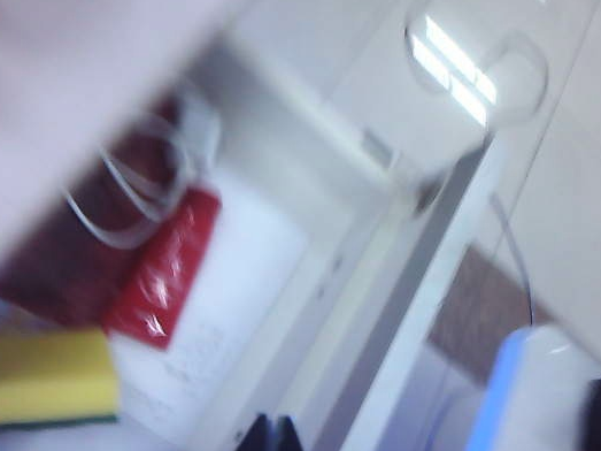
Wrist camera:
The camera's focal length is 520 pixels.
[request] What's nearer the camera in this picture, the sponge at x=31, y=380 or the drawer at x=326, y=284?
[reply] the sponge
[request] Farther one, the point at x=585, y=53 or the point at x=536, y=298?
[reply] the point at x=585, y=53
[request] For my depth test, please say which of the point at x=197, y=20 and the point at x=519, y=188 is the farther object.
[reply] the point at x=519, y=188
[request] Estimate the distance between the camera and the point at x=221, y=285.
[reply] 434 mm
